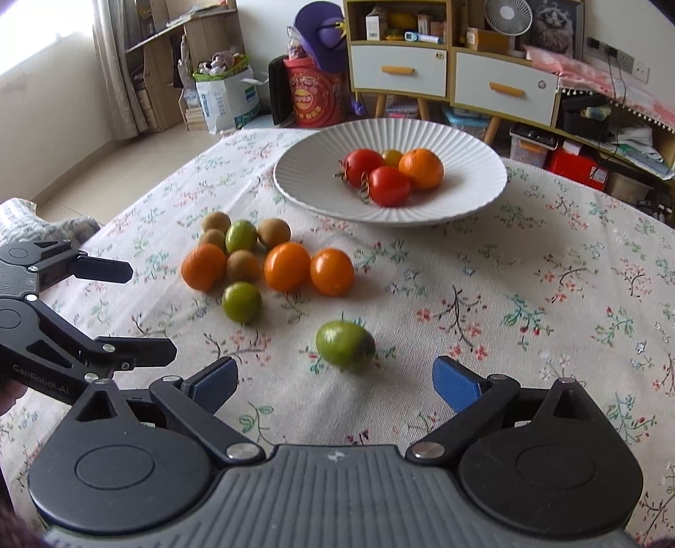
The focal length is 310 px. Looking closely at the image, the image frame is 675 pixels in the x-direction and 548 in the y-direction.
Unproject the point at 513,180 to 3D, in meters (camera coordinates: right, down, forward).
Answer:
(0.198, -0.118, 0.293)

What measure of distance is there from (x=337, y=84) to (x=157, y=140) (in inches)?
48.09

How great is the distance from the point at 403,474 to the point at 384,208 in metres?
0.23

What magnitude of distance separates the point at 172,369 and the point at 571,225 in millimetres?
368

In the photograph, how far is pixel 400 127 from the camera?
31.8 centimetres

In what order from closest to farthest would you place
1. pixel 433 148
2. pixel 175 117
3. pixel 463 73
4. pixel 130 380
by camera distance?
1. pixel 130 380
2. pixel 433 148
3. pixel 463 73
4. pixel 175 117

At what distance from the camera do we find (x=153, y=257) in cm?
26.8

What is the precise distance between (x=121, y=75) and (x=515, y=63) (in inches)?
85.97

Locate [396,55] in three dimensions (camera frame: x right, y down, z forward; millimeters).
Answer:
(215, -806, 859)

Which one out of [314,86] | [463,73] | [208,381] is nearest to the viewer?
[208,381]

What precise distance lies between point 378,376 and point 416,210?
5.27 inches

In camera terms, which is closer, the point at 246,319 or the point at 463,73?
the point at 246,319

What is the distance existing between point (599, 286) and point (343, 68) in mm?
1275

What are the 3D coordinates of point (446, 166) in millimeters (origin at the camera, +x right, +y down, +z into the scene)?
(110, -118, 279)

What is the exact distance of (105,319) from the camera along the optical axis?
0.22 meters

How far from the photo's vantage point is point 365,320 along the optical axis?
195 millimetres

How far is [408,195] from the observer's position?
0.25m

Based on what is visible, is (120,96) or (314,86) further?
(120,96)

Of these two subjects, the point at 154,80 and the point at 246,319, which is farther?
the point at 154,80

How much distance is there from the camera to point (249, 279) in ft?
0.73

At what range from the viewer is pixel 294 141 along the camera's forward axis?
0.40 meters

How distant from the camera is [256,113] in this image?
4.757 ft

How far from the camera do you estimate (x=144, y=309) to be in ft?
0.74
